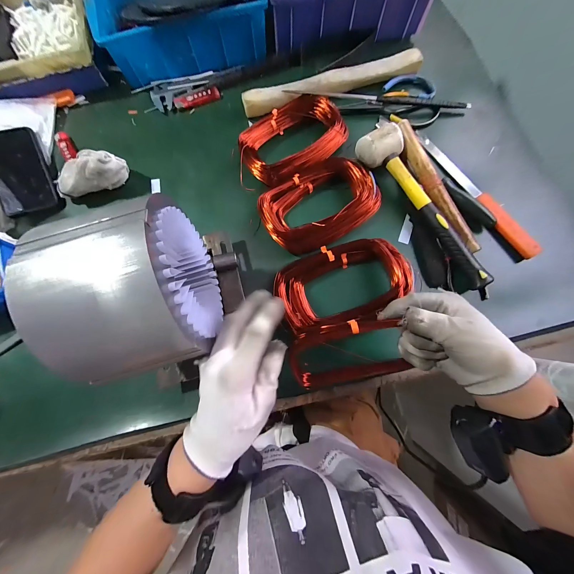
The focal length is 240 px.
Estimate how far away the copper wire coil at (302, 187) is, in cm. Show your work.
Edge pixels: (270, 235), (370, 173)
Actual size across the view: about 17.9 cm
Size in the image = sqrt((370 - 270)^2 + (235 - 173)^2) = 118 px
Depth = focal length * actual size / size in the image = 240 * 17.9 / 118 = 36.4 cm
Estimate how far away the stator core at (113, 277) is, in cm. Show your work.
Edge pixels: (10, 318), (212, 263)
Actual size across the view: about 20.2 cm
Size in the image = sqrt((212 - 10)^2 + (318 - 263)^2) = 209 px
Depth = focal length * actual size / size in the image = 240 * 20.2 / 209 = 23.2 cm
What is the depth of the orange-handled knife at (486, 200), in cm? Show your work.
Edge pixels: (420, 140), (535, 256)
Actual size across the view: about 26.4 cm
Size in the image = sqrt((535 - 420)^2 + (256 - 140)^2) = 163 px
Depth = focal length * actual size / size in the image = 240 * 26.4 / 163 = 38.9 cm
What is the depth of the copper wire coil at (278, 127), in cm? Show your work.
Edge pixels: (240, 163), (338, 110)
Actual size across the view: about 18.7 cm
Size in the image = sqrt((338 - 240)^2 + (163 - 110)^2) = 111 px
Depth = focal length * actual size / size in the image = 240 * 18.7 / 111 = 40.4 cm
